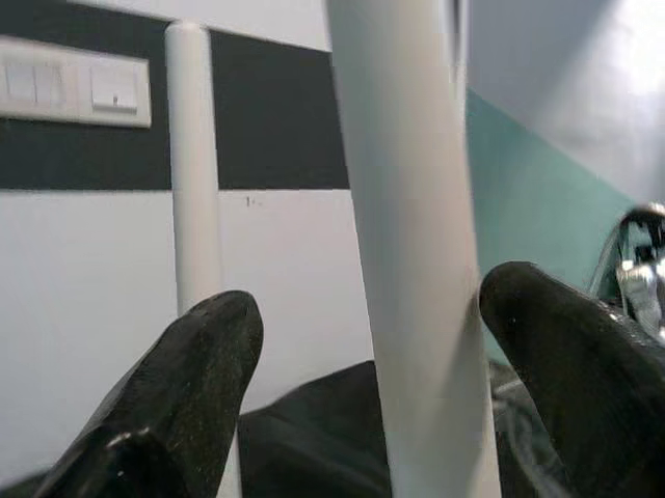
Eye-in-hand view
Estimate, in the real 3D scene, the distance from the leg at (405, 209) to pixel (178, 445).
Straight line: 6.3 cm.
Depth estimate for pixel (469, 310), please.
Estimated at 9.8 cm.
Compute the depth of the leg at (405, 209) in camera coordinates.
Close to 9.4 cm.
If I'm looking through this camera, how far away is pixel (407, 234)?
Depth: 9.4 cm.
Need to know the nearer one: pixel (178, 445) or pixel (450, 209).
Should be pixel (178, 445).
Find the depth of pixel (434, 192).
Approximately 9.4 cm.
